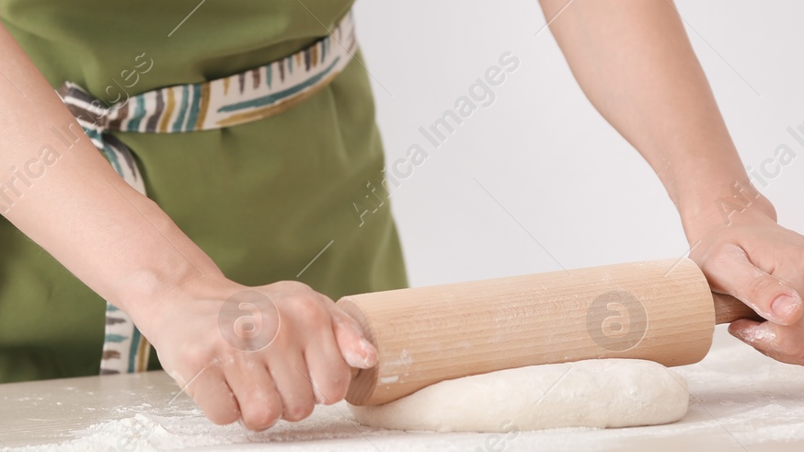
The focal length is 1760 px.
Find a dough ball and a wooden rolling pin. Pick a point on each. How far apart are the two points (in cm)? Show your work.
Dough ball: pixel (540, 399), depth ≈ 116.6 cm
Wooden rolling pin: pixel (535, 323), depth ≈ 123.2 cm
Gap in the image plane ≈ 4.4 cm
Depth gap = 123.2 - 116.6 = 6.6 cm
Straight-line distance = √(gap in the image plane² + depth gap²) = √(4.4² + 6.6²) = 7.9 cm
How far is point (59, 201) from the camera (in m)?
1.199
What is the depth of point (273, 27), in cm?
153.0
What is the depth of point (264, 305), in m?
1.140
